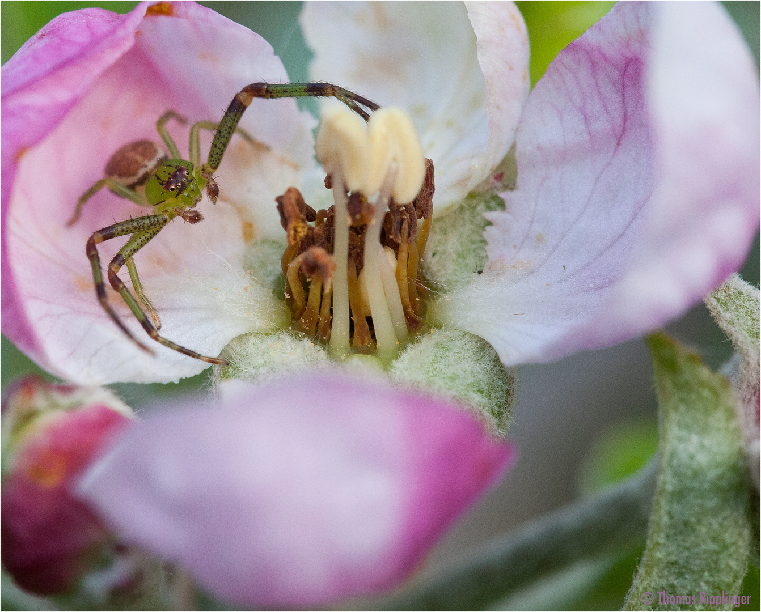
For this image, determine the depth of the pale pink petal seen at x=297, y=487. (in cm)
Answer:
4.1
For this image, determine the depth of point x=695, y=463. (in cm)
Answer:
4.7
For this image, determine the depth of point x=385, y=271. (in cm)
Answer:
5.7
For this image, determine the depth of point x=271, y=352. (in cm)
Answer:
5.6
